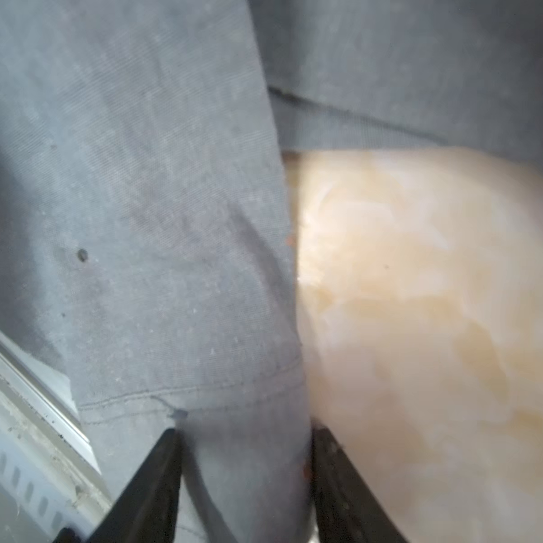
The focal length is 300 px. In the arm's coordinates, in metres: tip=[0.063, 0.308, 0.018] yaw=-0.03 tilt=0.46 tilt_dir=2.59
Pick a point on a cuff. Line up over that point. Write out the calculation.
Cuff: at (243, 474)
Spot straight below the gripper: (239, 447)
Error right in the image ~ 0.004 m
Error up in the image ~ -0.004 m
Image right, in the arm's axes = (cos(yaw), sin(yaw)) = (cos(-0.03), sin(-0.03)) = (1.000, -0.030)
Image up, in the arm's axes = (-sin(yaw), cos(yaw)) = (0.030, 1.000)
Move = error right * image right + error up * image up = 0.004 * (1.000, -0.030) + (-0.004) * (0.030, 1.000) = (0.004, -0.004) m
New position = tip + move = (0.063, 0.308) + (0.004, -0.004) = (0.067, 0.304) m
Distance to move = sqrt(0.004**2 + (-0.004)**2) = 0.006 m
Lined up before moving (within 0.02 m)? 0.006 < 0.02, so yes
